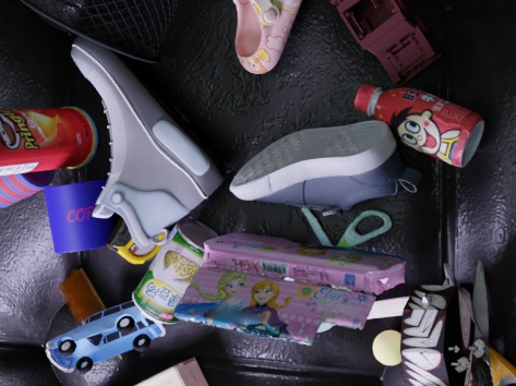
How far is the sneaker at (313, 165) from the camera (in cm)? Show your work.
Edge pixels: (233, 195), (415, 171)
Actual size across the view ≈ 20.6 cm
Apparent size = √((415 − 233)² + (195 − 171)²) = 184 px
Focal length ≈ 1000 px
Depth = focal length × actual size ÷ apparent size = 1000 × 20.6 ÷ 184 = 112.0 cm
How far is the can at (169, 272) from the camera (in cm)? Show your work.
Edge pixels: (195, 221), (149, 317)
Actual size across the view ≈ 13.2 cm
Apparent size = √((195 − 149)² + (317 − 221)²) = 106 px
Depth = focal length × actual size ÷ apparent size = 1000 × 13.2 ÷ 106 = 124.5 cm
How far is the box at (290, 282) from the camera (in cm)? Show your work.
Edge pixels: (203, 251), (404, 282)
Actual size across the view ≈ 22.6 cm
Apparent size = √((404 − 203)² + (282 − 251)²) = 203 px
Depth = focal length × actual size ÷ apparent size = 1000 × 22.6 ÷ 203 = 111.3 cm
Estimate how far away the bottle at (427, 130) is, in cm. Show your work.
Edge pixels: (356, 92), (479, 144)
Actual size across the view ≈ 14.3 cm
Apparent size = √((479 − 356)² + (144 − 92)²) = 134 px
Depth = focal length × actual size ÷ apparent size = 1000 × 14.3 ÷ 134 = 106.7 cm
